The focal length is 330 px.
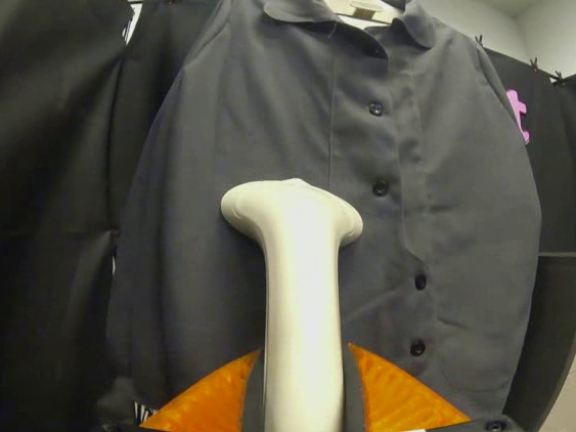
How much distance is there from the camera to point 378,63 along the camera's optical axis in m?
0.36

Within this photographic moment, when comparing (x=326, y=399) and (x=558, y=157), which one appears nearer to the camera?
(x=326, y=399)

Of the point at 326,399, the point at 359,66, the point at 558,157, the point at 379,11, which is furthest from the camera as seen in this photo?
the point at 558,157

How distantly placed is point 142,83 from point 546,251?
5.808ft

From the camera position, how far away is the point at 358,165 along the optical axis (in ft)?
1.07

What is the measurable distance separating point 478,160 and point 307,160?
20.8 centimetres

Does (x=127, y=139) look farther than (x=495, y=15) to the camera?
No

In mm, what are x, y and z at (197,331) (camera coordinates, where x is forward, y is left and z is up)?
(247, 73, -105)

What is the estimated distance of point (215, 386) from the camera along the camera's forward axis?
0.11 metres

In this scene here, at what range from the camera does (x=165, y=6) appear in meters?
1.06

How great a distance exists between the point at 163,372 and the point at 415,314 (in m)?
0.25

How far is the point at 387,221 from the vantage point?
311 mm

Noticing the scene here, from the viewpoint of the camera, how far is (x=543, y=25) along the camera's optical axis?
5.462ft

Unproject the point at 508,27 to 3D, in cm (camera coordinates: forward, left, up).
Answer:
(193.2, -184.8, 184.6)

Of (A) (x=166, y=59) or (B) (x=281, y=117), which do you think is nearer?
(B) (x=281, y=117)

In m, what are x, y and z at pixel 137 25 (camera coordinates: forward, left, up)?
(1.051, 0.626, 0.881)

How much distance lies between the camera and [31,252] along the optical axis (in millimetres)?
618

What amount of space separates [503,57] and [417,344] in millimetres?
1679

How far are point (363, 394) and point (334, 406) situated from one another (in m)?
0.01

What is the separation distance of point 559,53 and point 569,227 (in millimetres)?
1713

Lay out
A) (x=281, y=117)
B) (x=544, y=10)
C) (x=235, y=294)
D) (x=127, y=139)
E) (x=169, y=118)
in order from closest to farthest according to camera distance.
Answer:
(x=235, y=294), (x=169, y=118), (x=281, y=117), (x=127, y=139), (x=544, y=10)

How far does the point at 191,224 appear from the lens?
26.4 cm

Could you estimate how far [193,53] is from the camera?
0.32 m
